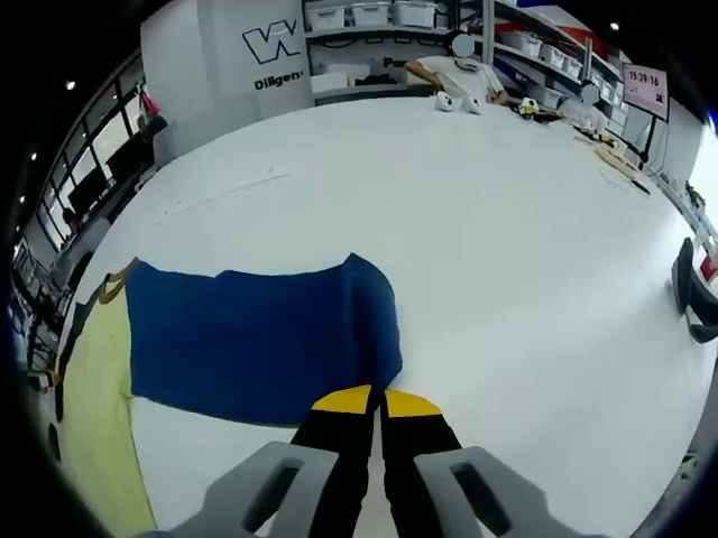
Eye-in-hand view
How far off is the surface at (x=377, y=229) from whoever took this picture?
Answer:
Around 0.211 meters
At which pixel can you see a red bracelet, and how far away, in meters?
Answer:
There isn't a red bracelet in this view.
